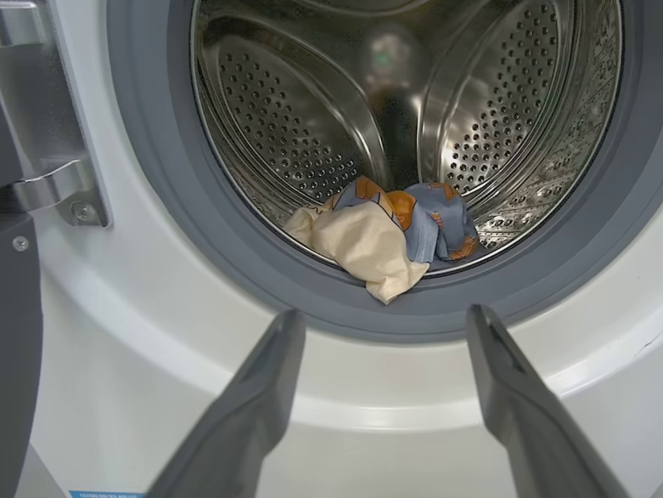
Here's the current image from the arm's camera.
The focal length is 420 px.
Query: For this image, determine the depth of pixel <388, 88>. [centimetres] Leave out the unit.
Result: 51.8
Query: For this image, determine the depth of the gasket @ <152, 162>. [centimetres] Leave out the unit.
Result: 24.1
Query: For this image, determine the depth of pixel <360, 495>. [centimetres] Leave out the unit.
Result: 37.4
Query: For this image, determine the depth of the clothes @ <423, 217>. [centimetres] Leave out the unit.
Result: 35.6
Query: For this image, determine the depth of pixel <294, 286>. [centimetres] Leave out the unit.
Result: 28.4
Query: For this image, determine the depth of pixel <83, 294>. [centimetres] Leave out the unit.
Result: 27.1
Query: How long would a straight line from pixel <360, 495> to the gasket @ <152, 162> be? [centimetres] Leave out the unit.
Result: 32.2
